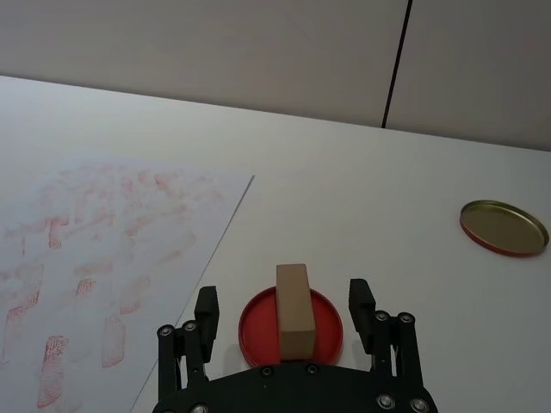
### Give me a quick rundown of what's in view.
A black two-finger gripper is open over a tan rectangular block, which sits on a round red pad or dish on a white table. To the left is a sheet of white paper covered in faint red block-shaped marks. A shallow round gold lid lies off to the right, with a pale wall or panel behind.

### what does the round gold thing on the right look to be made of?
It looks like thin metal, with a shiny gold-coloured inside.

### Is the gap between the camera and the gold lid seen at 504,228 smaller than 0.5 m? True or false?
True.

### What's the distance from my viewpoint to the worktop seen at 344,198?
About 0.319 m.

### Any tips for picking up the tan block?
Close the fingers evenly on its two long sides and lift straight up so it doesn't drag across the red surface.

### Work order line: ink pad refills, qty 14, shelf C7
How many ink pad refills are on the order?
The order is for 14 ink pad refills.

